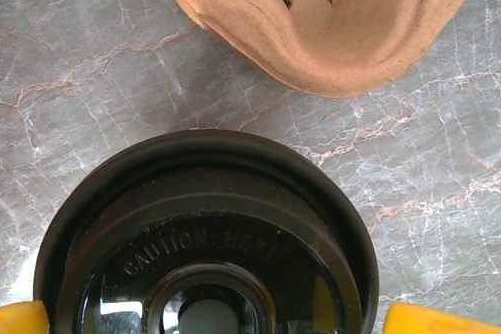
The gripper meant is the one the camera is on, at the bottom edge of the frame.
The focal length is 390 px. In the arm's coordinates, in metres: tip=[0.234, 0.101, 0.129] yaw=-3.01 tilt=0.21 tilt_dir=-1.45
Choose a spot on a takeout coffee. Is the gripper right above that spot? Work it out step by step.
Takeout coffee: pixel (207, 288)
Going straight down, the gripper lands at: (217, 321)
Offset right in the image ≈ -0.002 m
Offset up in the image ≈ 0.012 m
Image right, in the arm's axes = (cos(yaw), sin(yaw)) = (cos(-3.01), sin(-3.01)) = (-0.991, -0.131)
Image up, in the arm's axes = (-sin(yaw), cos(yaw)) = (0.131, -0.991)
Move = offset right × image right + offset up × image up = -0.002 × (-0.991, -0.131) + 0.012 × (0.131, -0.991) = (0.004, -0.012) m
Goal = tip + move = (0.234, 0.101) + (0.004, -0.012) = (0.238, 0.089) m
Distance to move = √(0.004² + (-0.012)²) = 0.013 m
Lined up (within 0.02 m)? 0.013 < 0.02, so yes
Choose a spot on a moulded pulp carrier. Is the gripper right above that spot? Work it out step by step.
Moulded pulp carrier: pixel (332, 8)
Going straight down, the gripper lands at: (217, 321)
Offset right in the image ≈ 0.049 m
Offset up in the image ≈ 0.085 m
Image right, in the arm's axes = (cos(yaw), sin(yaw)) = (cos(-3.01), sin(-3.01)) = (-0.991, -0.131)
Image up, in the arm's axes = (-sin(yaw), cos(yaw)) = (0.131, -0.991)
Move = offset right × image right + offset up × image up = 0.049 × (-0.991, -0.131) + 0.085 × (0.131, -0.991) = (-0.037, -0.091) m
Goal = tip + move = (0.234, 0.101) + (-0.037, -0.091) = (0.197, 0.010) m
Distance to move = √((-0.037)² + (-0.091)²) = 0.098 m
Lined up (within 0.02 m)? 0.098 ≥ 0.02, so no
